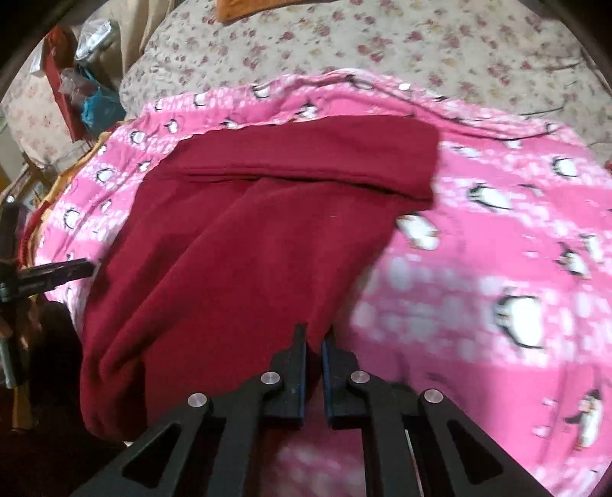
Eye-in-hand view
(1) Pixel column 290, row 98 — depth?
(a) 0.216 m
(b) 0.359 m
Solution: (b) 0.359 m
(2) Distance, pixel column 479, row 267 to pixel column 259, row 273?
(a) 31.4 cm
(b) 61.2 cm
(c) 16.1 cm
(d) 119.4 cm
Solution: (c) 16.1 cm
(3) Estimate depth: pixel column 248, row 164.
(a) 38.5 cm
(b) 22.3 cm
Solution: (b) 22.3 cm
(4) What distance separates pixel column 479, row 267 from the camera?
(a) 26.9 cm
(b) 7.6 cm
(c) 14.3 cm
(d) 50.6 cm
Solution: (c) 14.3 cm
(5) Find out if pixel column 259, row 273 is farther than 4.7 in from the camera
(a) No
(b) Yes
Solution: (b) Yes
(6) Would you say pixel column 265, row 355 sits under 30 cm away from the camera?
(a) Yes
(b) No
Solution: (a) Yes
